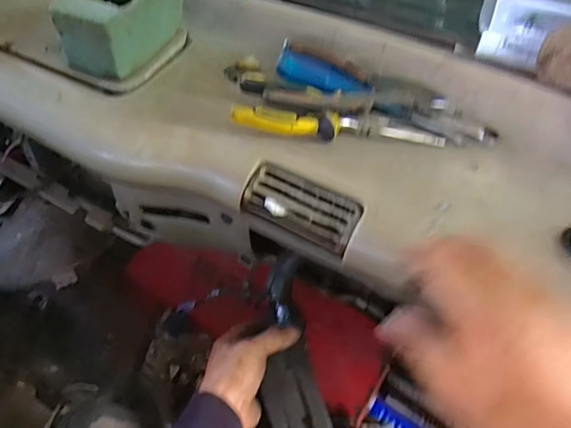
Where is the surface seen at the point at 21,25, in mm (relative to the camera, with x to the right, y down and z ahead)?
(-324, -233, 546)

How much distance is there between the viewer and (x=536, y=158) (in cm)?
46.4

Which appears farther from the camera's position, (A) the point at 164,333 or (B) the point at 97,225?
(A) the point at 164,333

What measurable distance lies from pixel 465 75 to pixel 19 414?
2.245 feet

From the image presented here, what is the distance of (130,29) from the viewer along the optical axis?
49.2 centimetres

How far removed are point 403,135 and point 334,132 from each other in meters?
0.065

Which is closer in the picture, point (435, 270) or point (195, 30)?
point (435, 270)

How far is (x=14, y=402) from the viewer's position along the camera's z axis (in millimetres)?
615

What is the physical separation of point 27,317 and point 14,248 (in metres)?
0.266

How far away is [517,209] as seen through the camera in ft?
1.457

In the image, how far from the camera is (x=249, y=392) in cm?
48.5

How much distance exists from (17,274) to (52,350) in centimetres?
24.2

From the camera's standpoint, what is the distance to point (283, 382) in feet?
1.742

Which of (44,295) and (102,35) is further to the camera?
(44,295)

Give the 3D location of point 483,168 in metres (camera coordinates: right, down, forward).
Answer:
(0.171, -0.040, 0.463)

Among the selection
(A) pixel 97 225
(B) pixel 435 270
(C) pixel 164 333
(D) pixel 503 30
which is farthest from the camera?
(C) pixel 164 333

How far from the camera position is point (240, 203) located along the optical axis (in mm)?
460

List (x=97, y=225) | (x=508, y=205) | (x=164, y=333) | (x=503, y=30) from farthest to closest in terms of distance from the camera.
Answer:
(x=164, y=333) > (x=97, y=225) > (x=503, y=30) > (x=508, y=205)

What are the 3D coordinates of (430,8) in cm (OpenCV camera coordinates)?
(48.7, -71.1, 177.9)

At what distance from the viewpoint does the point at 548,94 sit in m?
0.474

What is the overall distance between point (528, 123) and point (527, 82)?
39 millimetres

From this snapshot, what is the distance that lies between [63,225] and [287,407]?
76.8 cm

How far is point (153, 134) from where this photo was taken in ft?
1.497
